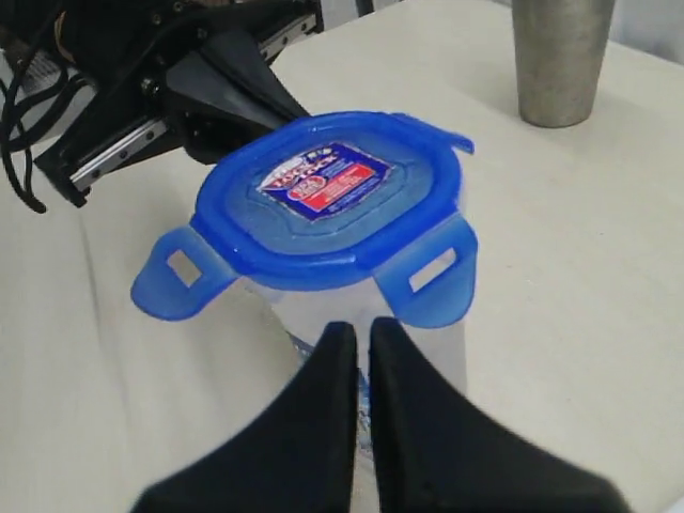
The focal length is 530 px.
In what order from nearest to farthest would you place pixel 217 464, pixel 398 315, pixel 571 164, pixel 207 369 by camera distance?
1. pixel 217 464
2. pixel 398 315
3. pixel 207 369
4. pixel 571 164

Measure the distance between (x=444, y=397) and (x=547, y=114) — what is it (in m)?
0.439

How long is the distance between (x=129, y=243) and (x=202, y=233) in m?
0.323

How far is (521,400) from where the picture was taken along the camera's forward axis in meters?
0.294

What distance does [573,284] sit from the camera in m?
0.349

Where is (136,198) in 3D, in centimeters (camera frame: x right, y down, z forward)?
(-20.0, -3.5, 51.7)

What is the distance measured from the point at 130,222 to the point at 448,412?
462mm

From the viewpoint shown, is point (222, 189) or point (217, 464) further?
point (222, 189)

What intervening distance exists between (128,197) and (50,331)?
16.3 centimetres

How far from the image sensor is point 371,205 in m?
0.170

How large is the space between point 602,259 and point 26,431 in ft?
1.290

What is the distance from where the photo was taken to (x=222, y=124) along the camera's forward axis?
0.259 meters

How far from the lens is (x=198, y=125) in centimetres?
25.8

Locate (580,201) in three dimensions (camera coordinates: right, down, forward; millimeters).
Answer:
(185, -25, 409)

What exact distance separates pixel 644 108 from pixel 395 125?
395mm

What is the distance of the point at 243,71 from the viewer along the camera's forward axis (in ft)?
0.798

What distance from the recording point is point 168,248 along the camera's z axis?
6.86 inches

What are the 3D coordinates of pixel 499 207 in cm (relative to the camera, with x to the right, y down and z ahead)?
(12.5, -2.1, 41.8)

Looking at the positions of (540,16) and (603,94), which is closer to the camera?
(540,16)

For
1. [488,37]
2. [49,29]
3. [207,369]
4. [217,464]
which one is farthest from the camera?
[488,37]

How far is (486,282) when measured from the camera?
14.27 inches

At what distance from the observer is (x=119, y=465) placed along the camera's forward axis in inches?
12.07

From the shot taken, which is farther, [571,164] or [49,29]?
[571,164]
